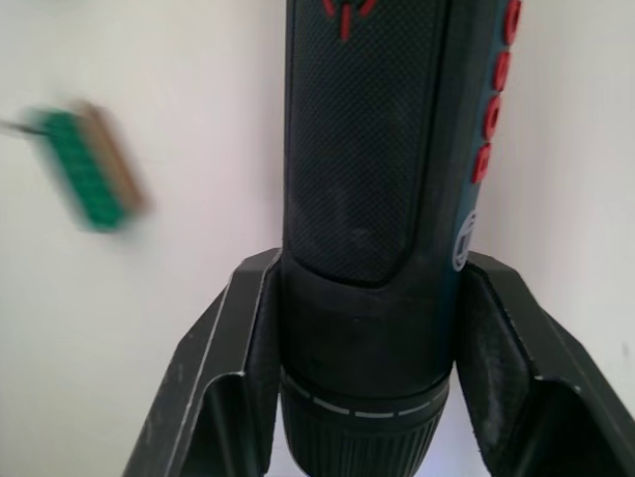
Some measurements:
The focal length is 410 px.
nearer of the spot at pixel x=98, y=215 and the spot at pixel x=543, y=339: spot at pixel x=543, y=339
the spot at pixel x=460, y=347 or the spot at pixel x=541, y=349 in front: spot at pixel x=541, y=349
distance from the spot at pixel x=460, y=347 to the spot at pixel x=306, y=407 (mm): 34
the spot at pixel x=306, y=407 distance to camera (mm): 83
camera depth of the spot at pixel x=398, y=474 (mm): 87
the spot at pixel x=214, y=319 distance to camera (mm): 67
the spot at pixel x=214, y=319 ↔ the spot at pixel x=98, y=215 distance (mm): 111
